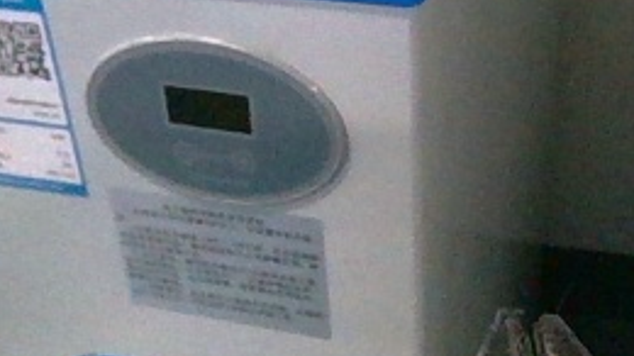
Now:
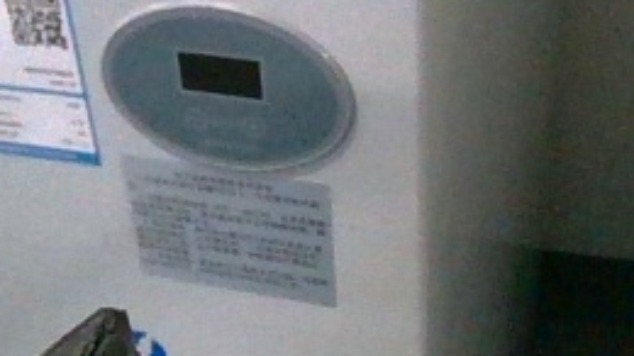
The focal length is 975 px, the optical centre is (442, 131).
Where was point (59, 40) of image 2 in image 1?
[42, 71]
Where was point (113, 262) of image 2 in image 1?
[103, 291]
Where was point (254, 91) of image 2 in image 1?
[244, 126]
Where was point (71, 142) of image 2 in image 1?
[57, 173]
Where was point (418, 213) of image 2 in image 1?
[413, 248]
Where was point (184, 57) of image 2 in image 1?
[170, 90]
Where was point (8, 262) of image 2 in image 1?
out of view
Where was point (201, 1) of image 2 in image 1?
[188, 34]
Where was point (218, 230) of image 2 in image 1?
[209, 262]
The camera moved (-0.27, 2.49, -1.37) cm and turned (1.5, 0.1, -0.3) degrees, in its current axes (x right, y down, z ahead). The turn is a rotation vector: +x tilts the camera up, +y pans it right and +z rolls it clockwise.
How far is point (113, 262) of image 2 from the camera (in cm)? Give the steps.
In image 1: (103, 291)
Lens distortion: small
Without the rotation = (103, 291) rotated by (-1.5, -0.1, 0.3) degrees = (99, 316)
Parallax in y = 316 − 262 = 54 px
Pixels from centre = 316 − 131 = 185 px
Depth = (focal length × move down − pixels from centre × move ahead) / parallax = (975 × 2.49 − 185 × (-1.37)) / 54 = (2427.75 − (-253.45)) / 54 = 2681.2 / 54 = 49.7 cm
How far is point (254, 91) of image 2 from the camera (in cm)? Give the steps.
In image 1: (244, 126)
Lens distortion: small
Without the rotation = (244, 126) rotated by (-1.5, -0.1, 0.3) degrees = (242, 150)
Parallax in y = 150 − 91 = 59 px
Pixels from centre = 150 − 131 = 19 px
Depth = (focal length × move down − pixels from centre × move ahead) / parallax = (975 × 2.49 − 19 × (-1.37)) / 59 = (2427.75 − (-26.03)) / 59 = 2453.78 / 59 = 41.6 cm
